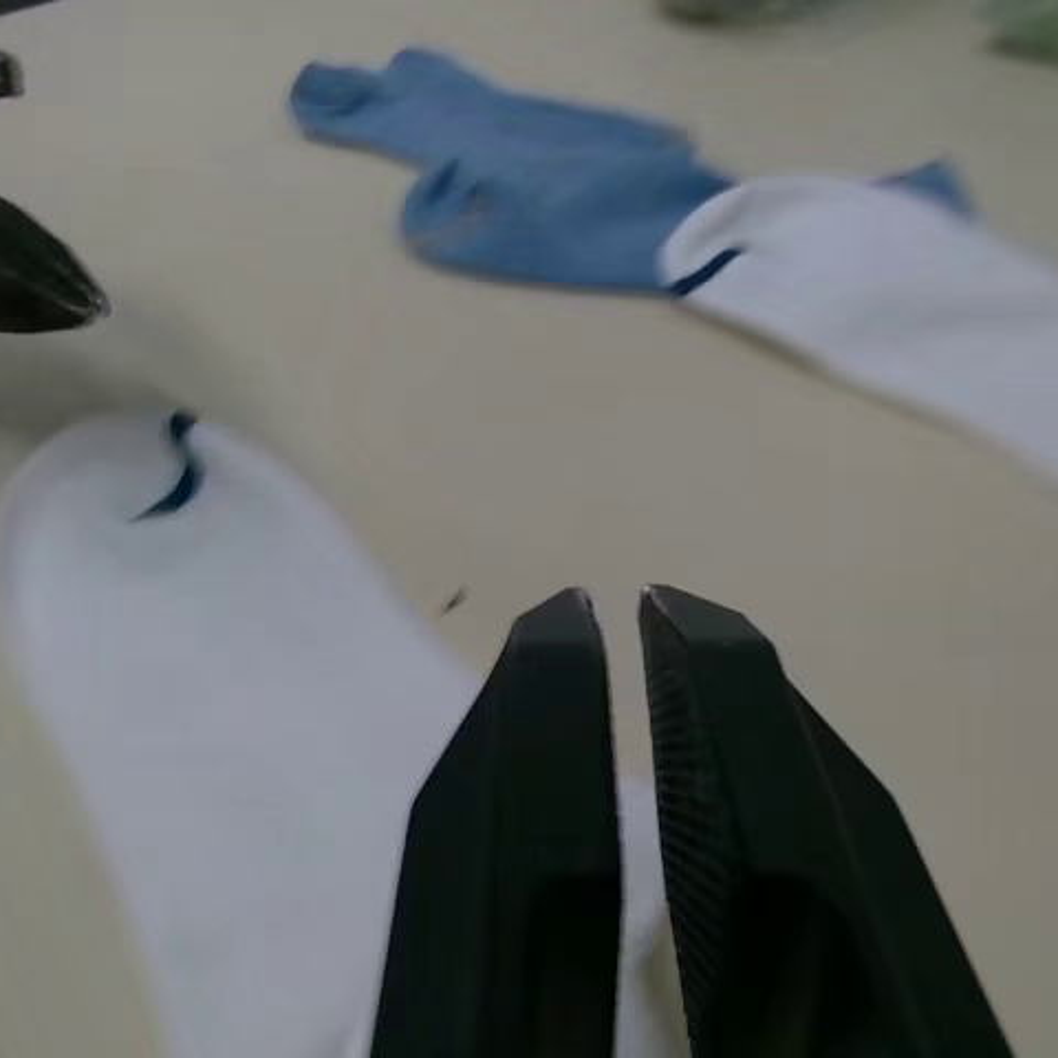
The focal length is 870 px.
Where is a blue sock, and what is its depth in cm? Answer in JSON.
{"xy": [538, 188], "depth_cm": 32.3}
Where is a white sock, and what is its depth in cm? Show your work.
Position in the image: (250, 706)
Edges: (82, 793), (443, 646)
Span in the image = √((443 - 82)² + (793 - 646)²) = 390 px
Actual span ≈ 8.0 cm
Distance from the camera = focal length × actual span / span in the image = 870 × 8.0 / 390 = 17.8 cm
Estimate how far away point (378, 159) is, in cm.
36.6
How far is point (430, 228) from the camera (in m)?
0.316
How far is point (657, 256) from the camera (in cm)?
29.7
